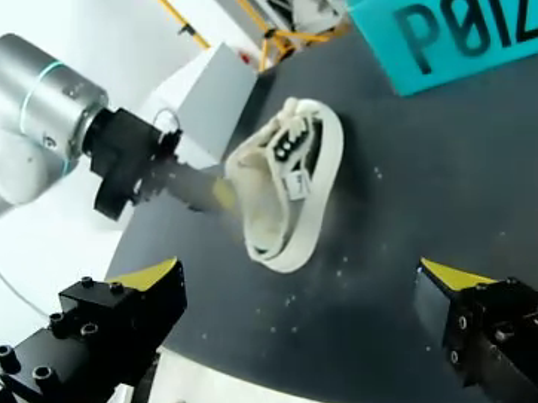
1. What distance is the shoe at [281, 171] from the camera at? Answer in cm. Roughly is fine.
37 cm.
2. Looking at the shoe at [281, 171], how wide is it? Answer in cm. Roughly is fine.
14 cm.
